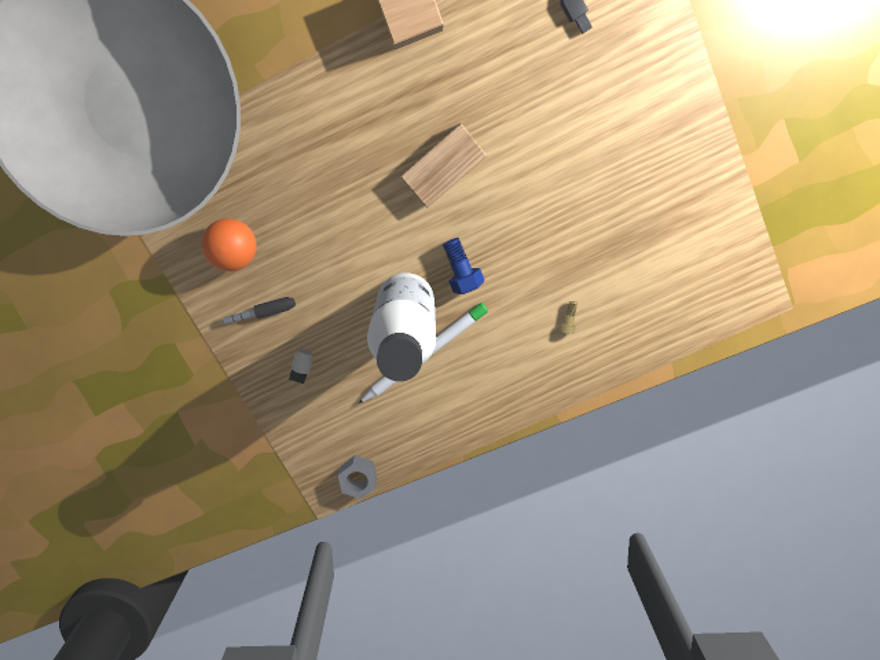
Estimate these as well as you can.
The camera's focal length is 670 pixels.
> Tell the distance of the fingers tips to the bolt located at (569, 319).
41.8 cm
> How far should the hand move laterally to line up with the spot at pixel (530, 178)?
6.8 cm right
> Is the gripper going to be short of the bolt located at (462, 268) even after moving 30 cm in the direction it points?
yes
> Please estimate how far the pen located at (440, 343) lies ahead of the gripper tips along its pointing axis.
39.8 cm
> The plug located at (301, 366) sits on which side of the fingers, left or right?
left
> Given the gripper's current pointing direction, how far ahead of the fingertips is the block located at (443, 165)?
39.2 cm
